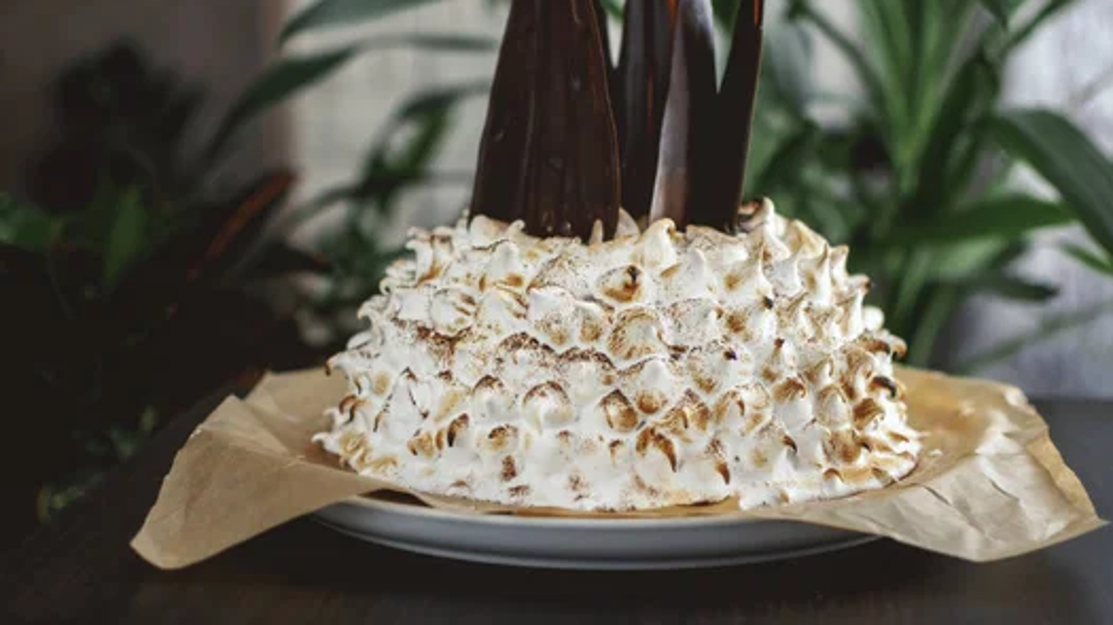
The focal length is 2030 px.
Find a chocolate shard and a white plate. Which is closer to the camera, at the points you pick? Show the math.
Chocolate shard: pixel (687, 60), depth ≈ 83.2 cm
White plate: pixel (581, 537), depth ≈ 68.1 cm
Depths: 68.1 < 83.2
Answer: white plate
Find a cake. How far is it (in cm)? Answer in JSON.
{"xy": [622, 270], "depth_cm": 75.2}
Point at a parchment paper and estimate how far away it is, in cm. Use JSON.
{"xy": [938, 503], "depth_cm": 71.4}
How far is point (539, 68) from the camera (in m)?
0.804
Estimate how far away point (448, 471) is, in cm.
73.8
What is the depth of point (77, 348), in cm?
107.5
